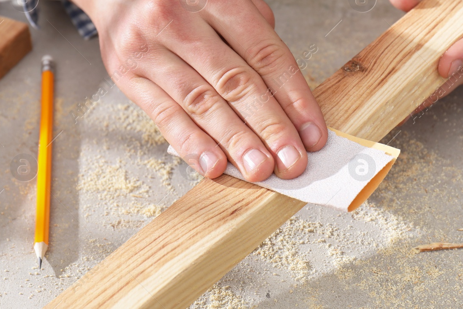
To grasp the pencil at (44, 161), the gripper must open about 0.3 inches.
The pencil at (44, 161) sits 21.5 inches from the camera.
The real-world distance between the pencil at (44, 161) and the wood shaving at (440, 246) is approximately 11.3 inches.
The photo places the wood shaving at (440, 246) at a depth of 19.9 inches.
